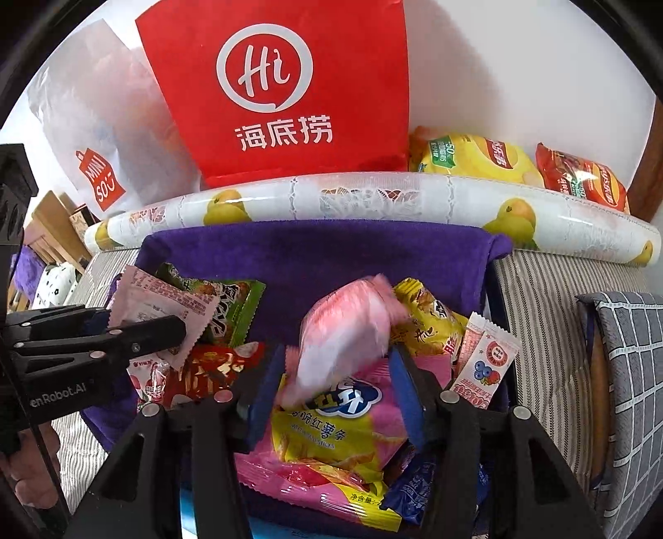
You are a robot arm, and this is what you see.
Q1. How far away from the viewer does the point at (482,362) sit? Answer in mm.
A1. The camera is 120 mm from the point at (482,362).

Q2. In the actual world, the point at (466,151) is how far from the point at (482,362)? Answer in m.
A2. It's about 0.212 m.

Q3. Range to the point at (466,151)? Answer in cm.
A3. That's 21.6 cm.

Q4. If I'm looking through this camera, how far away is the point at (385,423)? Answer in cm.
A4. It's 9.7 cm away.

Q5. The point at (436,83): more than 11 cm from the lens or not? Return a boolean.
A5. True

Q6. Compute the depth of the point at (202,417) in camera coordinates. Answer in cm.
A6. Somewhere near 6.3 cm.

